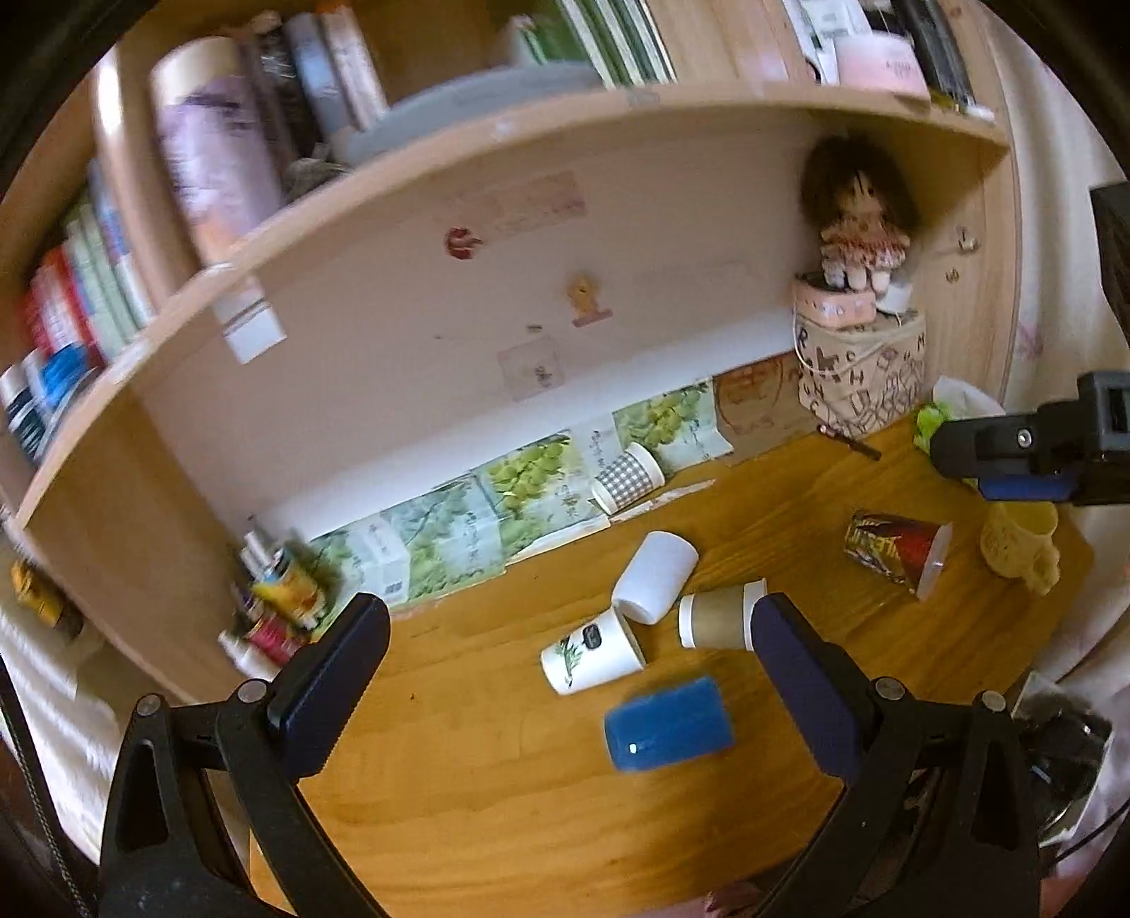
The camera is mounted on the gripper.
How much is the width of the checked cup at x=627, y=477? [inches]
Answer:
My estimate is 2.6 in.
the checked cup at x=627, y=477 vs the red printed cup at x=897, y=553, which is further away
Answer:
The checked cup, I'd say.
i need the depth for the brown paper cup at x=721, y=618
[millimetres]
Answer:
Somewhere near 356 mm.
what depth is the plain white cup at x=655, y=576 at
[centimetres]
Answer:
42.5 cm.
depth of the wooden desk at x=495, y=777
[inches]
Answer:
I'd estimate 13.5 in.
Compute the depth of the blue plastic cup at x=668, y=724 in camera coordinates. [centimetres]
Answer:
The camera is 29.4 cm from the blue plastic cup at x=668, y=724.
